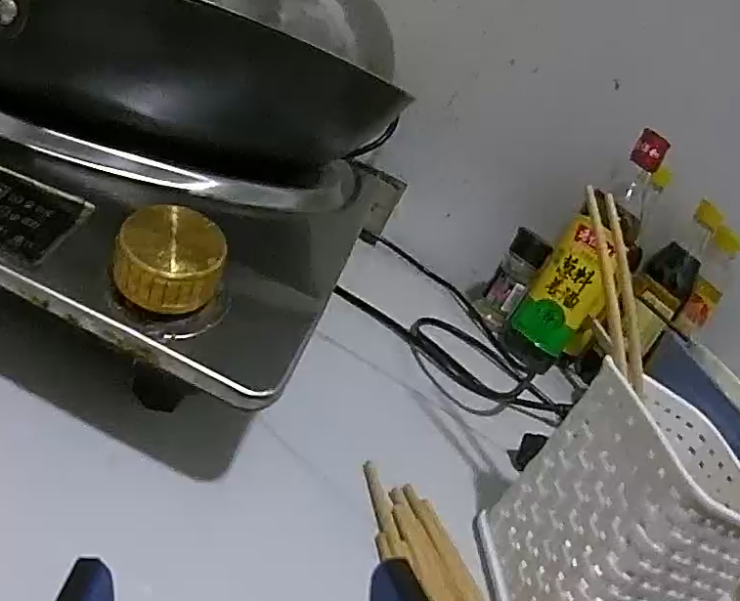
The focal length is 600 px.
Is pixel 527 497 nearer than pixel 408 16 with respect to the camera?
Yes

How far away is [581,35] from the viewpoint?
1.907 ft

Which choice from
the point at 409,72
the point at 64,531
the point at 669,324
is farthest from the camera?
the point at 409,72

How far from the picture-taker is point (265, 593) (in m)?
0.201

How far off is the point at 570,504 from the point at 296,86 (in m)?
0.228

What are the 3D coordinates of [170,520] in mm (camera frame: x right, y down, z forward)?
(-75, 83, 208)

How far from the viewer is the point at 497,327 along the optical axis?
60.4cm

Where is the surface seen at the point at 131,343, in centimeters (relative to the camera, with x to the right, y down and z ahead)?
(-8.2, 1.4, 19.5)

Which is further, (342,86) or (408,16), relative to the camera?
(408,16)

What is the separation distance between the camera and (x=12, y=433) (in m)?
0.203

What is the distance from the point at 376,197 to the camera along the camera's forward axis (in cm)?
65.2

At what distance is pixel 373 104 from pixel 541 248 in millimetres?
314

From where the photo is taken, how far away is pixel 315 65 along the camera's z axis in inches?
10.46

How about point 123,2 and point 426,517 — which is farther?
point 426,517

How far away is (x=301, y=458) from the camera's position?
28.3 centimetres

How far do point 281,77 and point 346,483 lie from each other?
196 mm

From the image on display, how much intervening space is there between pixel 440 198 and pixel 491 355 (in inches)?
7.95

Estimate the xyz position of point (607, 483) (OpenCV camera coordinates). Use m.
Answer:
(0.105, 0.072, 0.235)

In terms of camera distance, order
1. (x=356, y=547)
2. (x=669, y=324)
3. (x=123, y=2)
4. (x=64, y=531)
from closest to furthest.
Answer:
(x=64, y=531), (x=123, y=2), (x=356, y=547), (x=669, y=324)

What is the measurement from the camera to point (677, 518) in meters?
0.198

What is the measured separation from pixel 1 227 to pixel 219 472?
0.140 meters

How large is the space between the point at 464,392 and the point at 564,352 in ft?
0.737

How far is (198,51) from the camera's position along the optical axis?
23.9cm
